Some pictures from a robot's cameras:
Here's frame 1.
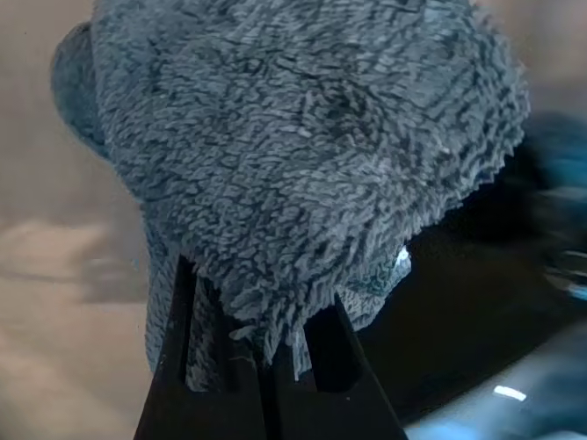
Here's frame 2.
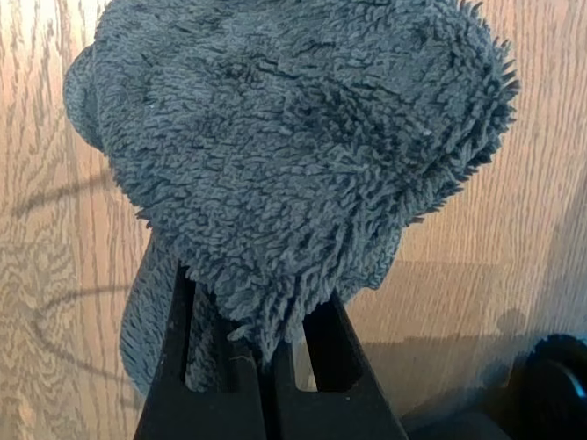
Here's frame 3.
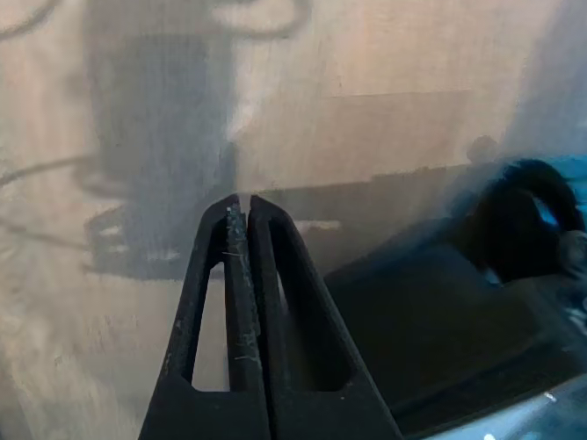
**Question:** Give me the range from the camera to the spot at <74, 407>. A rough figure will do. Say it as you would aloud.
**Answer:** six hundred fifty-one millimetres

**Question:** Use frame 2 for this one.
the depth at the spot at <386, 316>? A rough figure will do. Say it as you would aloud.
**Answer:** five hundred fifty-eight millimetres

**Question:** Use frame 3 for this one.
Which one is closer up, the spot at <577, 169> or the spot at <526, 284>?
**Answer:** the spot at <526, 284>

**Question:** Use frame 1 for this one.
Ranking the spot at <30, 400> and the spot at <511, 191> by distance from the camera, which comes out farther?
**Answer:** the spot at <30, 400>

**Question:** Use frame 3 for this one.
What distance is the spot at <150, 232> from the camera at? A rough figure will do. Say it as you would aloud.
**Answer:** five hundred twenty-four millimetres

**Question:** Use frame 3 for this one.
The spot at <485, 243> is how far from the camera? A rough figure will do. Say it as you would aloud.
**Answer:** five hundred eighty-four millimetres

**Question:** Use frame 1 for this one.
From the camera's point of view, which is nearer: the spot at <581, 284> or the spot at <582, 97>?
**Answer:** the spot at <581, 284>

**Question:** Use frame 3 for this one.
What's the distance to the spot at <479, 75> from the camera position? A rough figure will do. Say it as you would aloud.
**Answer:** five hundred eight millimetres

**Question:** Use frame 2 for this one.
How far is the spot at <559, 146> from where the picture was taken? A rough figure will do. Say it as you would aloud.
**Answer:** five hundred twenty millimetres

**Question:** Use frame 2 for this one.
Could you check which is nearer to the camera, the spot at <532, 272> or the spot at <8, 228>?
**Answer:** the spot at <8, 228>

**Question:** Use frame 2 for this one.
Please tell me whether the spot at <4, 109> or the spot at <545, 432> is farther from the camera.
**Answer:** the spot at <545, 432>

